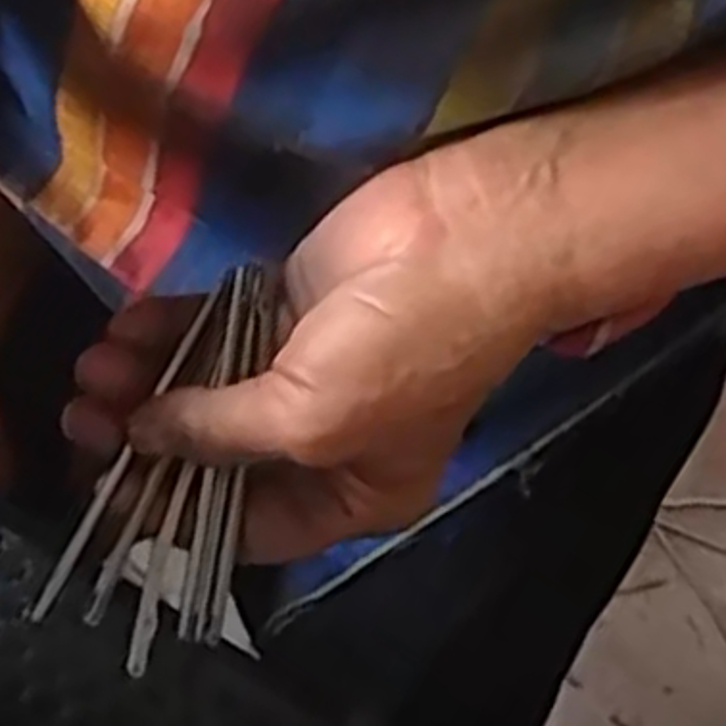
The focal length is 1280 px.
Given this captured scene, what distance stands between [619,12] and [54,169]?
8.67 inches

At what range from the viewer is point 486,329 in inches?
12.29

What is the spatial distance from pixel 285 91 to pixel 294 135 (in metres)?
0.014

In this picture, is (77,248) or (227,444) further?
(77,248)

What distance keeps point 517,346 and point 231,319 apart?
0.087 meters

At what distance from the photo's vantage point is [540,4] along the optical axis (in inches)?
11.99

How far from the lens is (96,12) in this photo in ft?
1.103

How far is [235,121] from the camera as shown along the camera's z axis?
0.348m

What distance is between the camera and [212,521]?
357 mm

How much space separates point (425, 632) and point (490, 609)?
29 millimetres

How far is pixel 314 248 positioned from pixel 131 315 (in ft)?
0.178

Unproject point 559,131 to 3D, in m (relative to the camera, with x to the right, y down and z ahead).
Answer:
(0.050, -0.059, 0.325)

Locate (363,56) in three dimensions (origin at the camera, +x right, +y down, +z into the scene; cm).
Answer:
(0.0, -7.8, 32.1)

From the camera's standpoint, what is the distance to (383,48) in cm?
31.8

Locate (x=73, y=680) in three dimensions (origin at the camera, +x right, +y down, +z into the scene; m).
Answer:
(-0.081, 0.088, 0.365)

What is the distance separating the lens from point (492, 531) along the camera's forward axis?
1.510 feet

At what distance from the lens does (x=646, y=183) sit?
31.7 cm

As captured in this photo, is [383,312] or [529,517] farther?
[529,517]

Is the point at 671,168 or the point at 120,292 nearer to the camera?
the point at 671,168

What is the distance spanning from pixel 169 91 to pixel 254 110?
0.082 feet

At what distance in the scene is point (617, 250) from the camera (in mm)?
312
